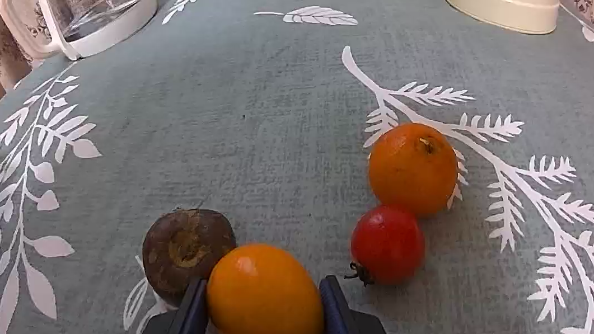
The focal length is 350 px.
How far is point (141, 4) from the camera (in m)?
0.380
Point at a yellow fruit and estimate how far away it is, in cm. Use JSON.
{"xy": [265, 309], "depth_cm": 10.1}
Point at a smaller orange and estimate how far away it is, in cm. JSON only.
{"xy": [411, 160], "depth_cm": 12.4}
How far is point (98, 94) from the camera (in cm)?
28.7
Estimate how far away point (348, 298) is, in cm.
12.6
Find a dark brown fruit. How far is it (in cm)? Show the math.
Position in the image: (184, 243)
Endpoints: (149, 282), (218, 213)
Size in pixels = √((218 - 149)² + (282 - 213)²) = 98 px
Real size ≈ 4.1 cm
Depth = focal length · real size / size in pixels = 350 · 4.1 / 98 = 14.6 cm
